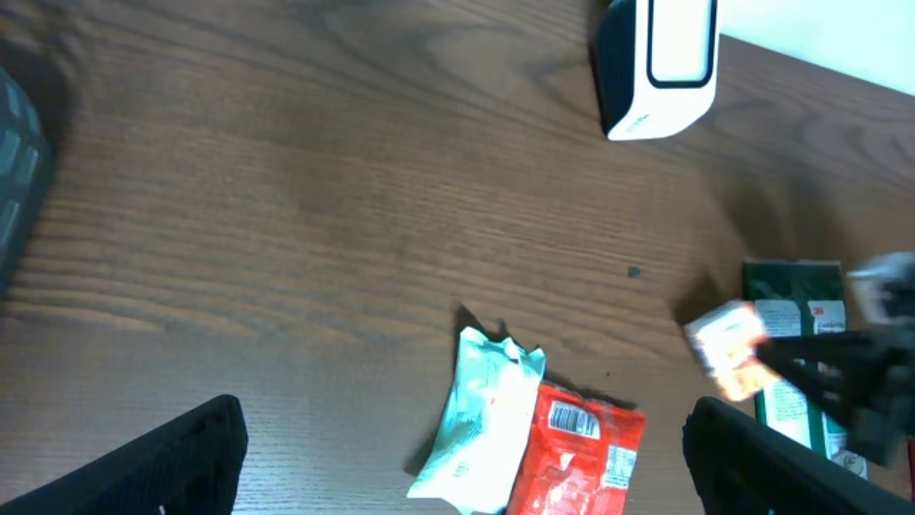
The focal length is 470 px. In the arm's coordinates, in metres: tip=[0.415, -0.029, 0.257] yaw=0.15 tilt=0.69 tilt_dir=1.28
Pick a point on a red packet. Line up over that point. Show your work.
Red packet: pixel (586, 434)
Where the gripper would land: (340, 356)
Offset right in the picture ≈ 0.188 m
Offset up in the picture ≈ -0.061 m
Picture right, in the arm's axes = (cos(yaw), sin(yaw)) = (cos(0.15), sin(0.15)) = (0.989, 0.149)
Picture up, in the arm's axes = (-sin(yaw), cos(yaw)) = (-0.149, 0.989)
Move = offset right * picture right + offset up * picture up = 0.188 * (0.989, 0.149) + (-0.061) * (-0.149, 0.989) = (0.195, -0.032) m
Target = tip + move = (0.415, -0.029) + (0.195, -0.032) = (0.610, -0.061) m
Distance to move = sqrt(0.195^2 + (-0.032)^2) = 0.198 m
Lined up before the move (within 0.02 m)? 0.198 >= 0.02, so no
